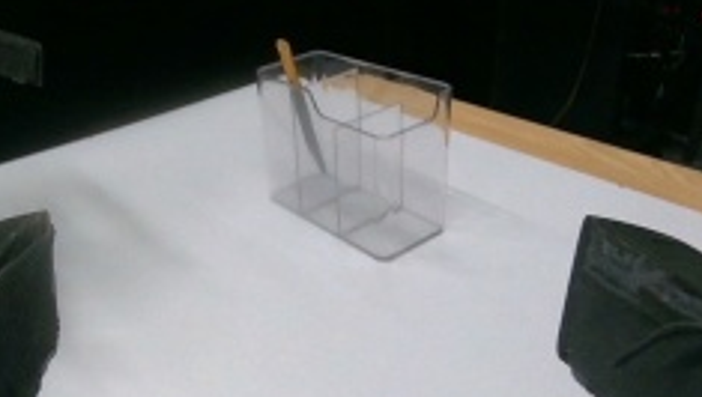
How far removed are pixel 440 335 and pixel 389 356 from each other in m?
0.032

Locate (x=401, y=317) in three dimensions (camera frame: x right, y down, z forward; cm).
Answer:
(2.7, 6.7, 37.1)

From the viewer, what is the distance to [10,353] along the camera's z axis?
7.6 centimetres

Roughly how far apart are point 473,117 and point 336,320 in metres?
0.366

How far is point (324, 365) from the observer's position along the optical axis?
337 millimetres

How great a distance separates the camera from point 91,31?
47.71 inches

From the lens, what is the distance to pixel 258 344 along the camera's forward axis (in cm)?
35.2

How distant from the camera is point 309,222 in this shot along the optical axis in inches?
18.36

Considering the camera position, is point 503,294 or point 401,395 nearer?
point 401,395

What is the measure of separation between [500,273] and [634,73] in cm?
152.2

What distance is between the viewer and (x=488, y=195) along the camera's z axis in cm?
49.3

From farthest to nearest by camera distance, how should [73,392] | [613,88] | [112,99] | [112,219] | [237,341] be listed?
[613,88], [112,99], [112,219], [237,341], [73,392]

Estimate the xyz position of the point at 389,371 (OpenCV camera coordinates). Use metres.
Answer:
(0.019, 0.088, 0.334)

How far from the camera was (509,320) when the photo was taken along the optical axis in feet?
1.210

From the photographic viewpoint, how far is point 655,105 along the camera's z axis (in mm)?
1885

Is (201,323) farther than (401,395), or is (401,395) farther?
(201,323)

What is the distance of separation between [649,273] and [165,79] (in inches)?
54.55

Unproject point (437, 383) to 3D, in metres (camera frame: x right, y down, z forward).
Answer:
(0.041, 0.091, 0.326)

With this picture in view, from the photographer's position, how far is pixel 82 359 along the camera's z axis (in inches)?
13.41

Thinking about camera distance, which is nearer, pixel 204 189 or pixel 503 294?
pixel 503 294

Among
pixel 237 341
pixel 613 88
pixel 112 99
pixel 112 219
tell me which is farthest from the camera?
pixel 613 88

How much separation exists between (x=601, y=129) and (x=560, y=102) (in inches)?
4.71

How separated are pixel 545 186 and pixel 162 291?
286 millimetres
